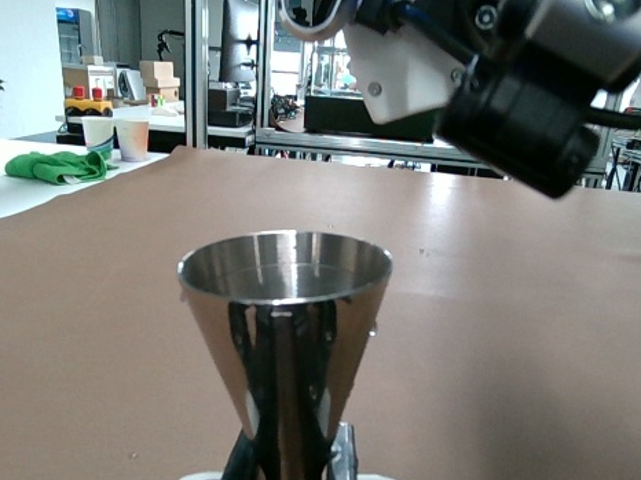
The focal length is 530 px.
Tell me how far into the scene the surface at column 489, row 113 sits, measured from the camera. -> 19 cm
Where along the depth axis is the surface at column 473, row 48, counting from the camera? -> 21 cm
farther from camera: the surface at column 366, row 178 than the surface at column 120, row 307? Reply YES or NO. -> YES
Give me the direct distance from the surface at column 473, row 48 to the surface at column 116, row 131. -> 110 cm
